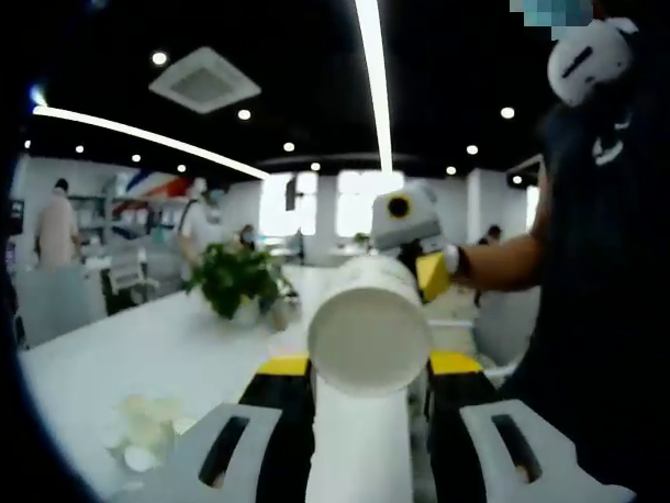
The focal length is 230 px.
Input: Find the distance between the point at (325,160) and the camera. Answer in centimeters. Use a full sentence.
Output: In camera coordinates, the point at (325,160) has a depth of 497.1 centimeters.
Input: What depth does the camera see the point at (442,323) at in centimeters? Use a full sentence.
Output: The point at (442,323) appears at a camera distance of 123.0 centimeters.
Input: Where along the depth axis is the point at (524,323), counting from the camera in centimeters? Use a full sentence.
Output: The range from the camera to the point at (524,323) is 77.3 centimeters.
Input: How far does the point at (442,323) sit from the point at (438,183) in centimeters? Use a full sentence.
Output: Measured in 3D, the distance from the point at (438,183) to the point at (442,323) is 462.6 centimeters.
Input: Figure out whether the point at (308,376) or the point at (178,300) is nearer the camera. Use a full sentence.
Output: Depth-wise, of the point at (178,300) and the point at (308,376), the nearer is the point at (308,376).
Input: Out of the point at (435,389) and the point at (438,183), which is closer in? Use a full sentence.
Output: Measured from the camera, the closer of the point at (435,389) and the point at (438,183) is the point at (435,389).
